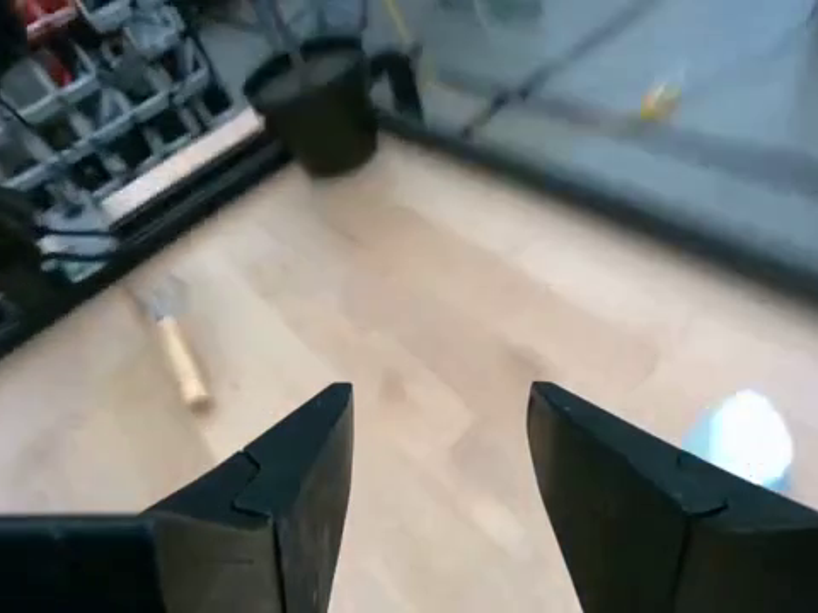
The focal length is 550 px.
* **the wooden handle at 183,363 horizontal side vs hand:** Left.
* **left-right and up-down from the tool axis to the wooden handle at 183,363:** Left by 16.2 cm / down by 12.3 cm.
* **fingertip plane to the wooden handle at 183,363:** 27.4 cm.
